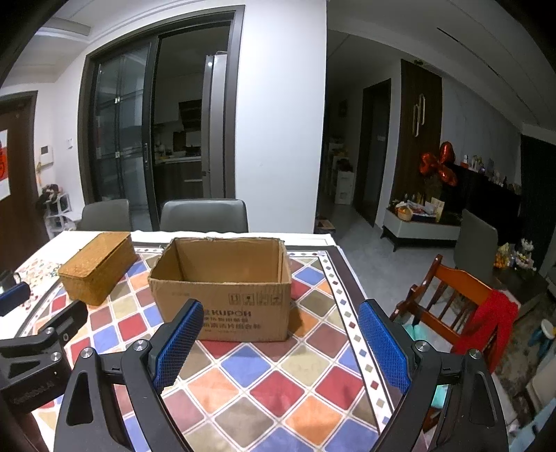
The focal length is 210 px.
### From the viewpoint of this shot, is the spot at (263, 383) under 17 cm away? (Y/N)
N

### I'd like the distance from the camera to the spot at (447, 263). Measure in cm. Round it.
200

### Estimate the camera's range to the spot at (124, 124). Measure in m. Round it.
1.25

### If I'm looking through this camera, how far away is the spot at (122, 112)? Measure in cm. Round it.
119

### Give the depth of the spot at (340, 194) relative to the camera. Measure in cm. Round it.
356

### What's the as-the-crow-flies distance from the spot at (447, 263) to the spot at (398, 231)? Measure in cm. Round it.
80

